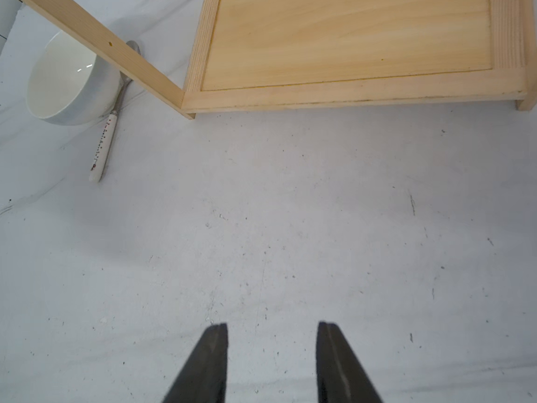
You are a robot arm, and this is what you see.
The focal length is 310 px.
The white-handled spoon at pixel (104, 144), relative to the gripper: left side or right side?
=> left
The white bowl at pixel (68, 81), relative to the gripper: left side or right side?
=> left
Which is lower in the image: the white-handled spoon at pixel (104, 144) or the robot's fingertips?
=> The robot's fingertips
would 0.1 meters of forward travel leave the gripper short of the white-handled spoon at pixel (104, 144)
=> Yes
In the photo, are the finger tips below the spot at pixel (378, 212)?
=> Yes
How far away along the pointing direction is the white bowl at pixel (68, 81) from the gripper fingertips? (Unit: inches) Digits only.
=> 13.6
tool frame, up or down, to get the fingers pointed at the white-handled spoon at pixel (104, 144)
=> down
